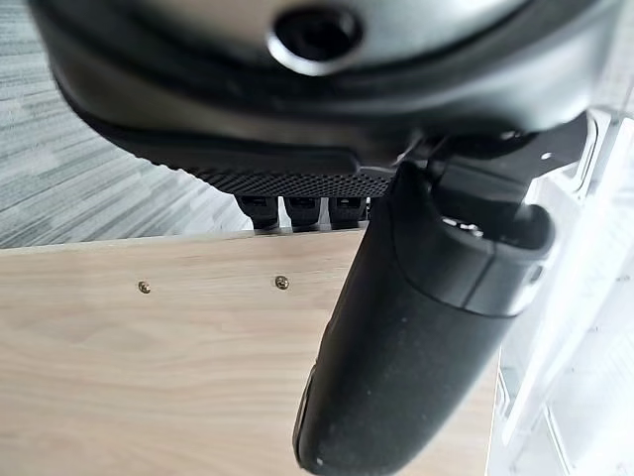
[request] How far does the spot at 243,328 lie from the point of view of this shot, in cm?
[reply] The camera is 19.2 centimetres from the spot at 243,328.
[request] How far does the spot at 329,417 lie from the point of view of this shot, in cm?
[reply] The camera is 7.1 centimetres from the spot at 329,417.
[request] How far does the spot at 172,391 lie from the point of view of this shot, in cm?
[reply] The camera is 23.5 centimetres from the spot at 172,391.
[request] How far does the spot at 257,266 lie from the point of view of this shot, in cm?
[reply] The camera is 16.9 centimetres from the spot at 257,266.
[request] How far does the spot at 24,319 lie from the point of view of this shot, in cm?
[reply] The camera is 23.4 centimetres from the spot at 24,319.
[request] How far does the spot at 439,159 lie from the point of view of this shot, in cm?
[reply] The camera is 6.1 centimetres from the spot at 439,159.
